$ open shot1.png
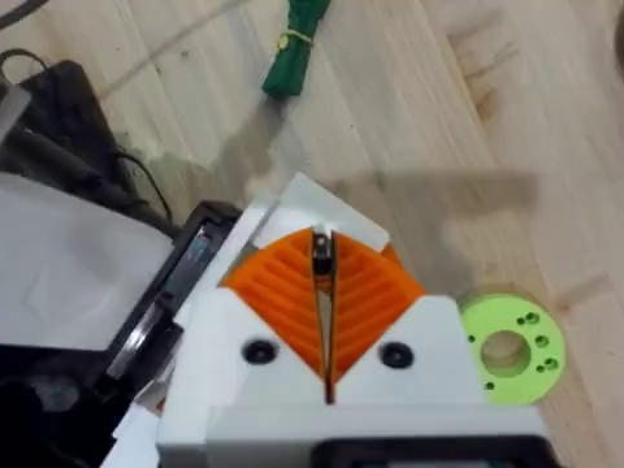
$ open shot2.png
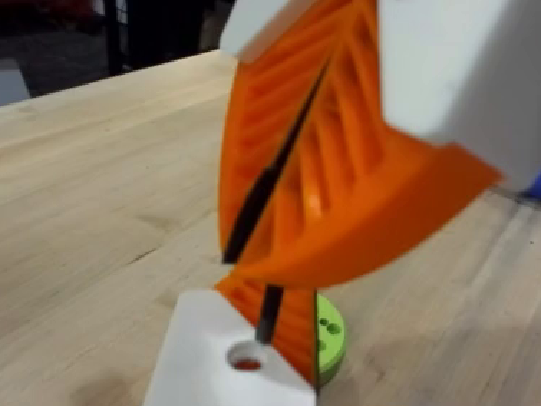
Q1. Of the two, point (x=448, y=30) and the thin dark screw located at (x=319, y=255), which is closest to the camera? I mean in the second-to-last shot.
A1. thin dark screw located at (x=319, y=255)

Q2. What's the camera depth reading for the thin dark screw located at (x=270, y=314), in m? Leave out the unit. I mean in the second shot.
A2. 0.109

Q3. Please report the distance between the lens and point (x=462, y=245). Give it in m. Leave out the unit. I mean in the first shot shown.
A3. 0.378

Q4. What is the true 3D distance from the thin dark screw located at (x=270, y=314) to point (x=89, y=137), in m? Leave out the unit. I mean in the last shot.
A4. 0.521

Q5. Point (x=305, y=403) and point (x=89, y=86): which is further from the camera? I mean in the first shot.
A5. point (x=89, y=86)

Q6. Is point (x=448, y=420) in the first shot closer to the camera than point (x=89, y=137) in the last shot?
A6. yes

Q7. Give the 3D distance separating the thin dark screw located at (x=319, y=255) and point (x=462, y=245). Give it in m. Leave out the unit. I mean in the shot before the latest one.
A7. 0.242

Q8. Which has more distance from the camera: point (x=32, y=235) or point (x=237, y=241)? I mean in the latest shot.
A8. point (x=32, y=235)

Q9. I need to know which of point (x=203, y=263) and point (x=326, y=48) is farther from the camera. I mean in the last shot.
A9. point (x=203, y=263)

